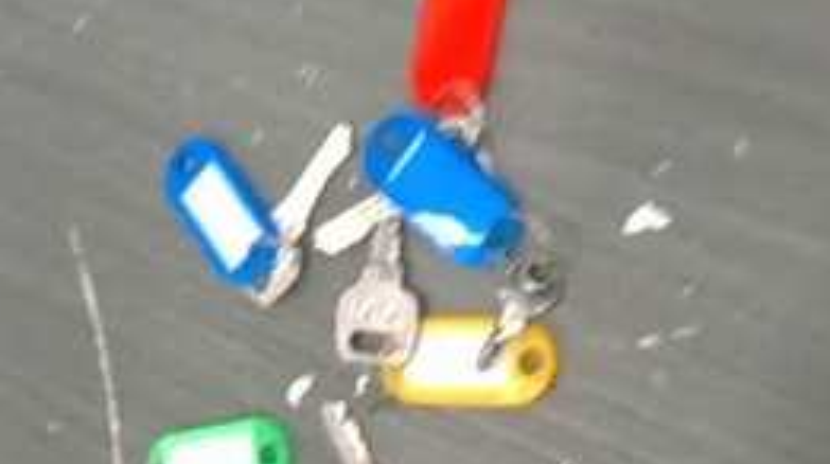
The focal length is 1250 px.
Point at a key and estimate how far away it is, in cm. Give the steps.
Position in the image: (373, 313)
Edges: (376, 227), (376, 367)
Apparent span = 367 - 227 = 140 px
Physical span: about 3.6 cm
Depth = focal length * physical span / apparent span = 1250 * 3.6 / 140 = 32.1 cm
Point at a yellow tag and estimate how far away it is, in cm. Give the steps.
Position in the image: (446, 376)
Edges: (472, 316), (472, 405)
Apparent span = 405 - 316 = 89 px
Physical span: about 2.2 cm
Depth = focal length * physical span / apparent span = 1250 * 2.2 / 89 = 30.9 cm
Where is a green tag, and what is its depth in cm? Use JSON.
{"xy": [221, 462], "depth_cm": 34.3}
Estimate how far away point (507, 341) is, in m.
0.303
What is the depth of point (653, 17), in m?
0.289
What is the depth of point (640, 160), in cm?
29.1
